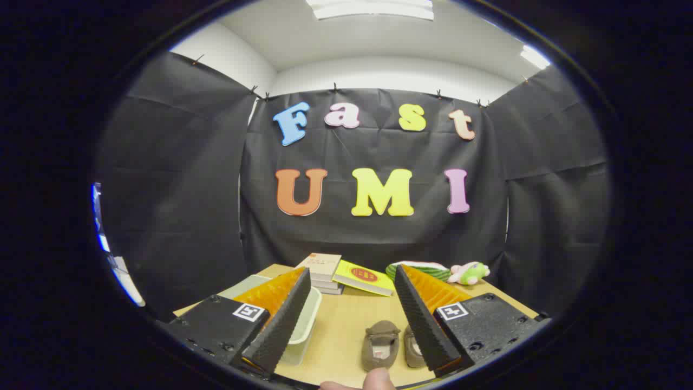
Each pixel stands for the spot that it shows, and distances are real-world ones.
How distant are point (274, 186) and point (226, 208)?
1.228 feet

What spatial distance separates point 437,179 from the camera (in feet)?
3.337

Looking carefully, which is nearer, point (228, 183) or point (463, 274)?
point (463, 274)

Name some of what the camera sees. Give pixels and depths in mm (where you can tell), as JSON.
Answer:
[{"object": "wooden table", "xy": [346, 330], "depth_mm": 407}, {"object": "pale storage box", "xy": [303, 325]}, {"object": "small plush toy", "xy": [470, 273], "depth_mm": 629}, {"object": "yellow booklet", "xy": [364, 277], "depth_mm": 700}]

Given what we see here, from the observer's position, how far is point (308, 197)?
1063mm

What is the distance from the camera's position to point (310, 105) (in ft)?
3.670

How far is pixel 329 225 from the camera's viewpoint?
1.040 metres

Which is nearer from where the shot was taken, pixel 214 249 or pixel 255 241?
pixel 214 249

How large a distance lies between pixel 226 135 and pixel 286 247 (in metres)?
0.963

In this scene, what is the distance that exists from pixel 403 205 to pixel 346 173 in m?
0.405

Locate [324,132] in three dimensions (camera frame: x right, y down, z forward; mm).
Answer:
(-183, -526, 1090)

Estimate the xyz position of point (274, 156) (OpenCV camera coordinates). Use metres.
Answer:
(-0.539, -0.363, 1.110)

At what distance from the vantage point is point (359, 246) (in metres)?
1.009

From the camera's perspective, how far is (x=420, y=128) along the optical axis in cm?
103.2

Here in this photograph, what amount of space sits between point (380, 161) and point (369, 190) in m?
0.217

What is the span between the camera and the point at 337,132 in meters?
1.084

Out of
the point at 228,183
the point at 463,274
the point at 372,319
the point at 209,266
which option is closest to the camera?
the point at 372,319

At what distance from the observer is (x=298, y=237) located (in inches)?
40.58
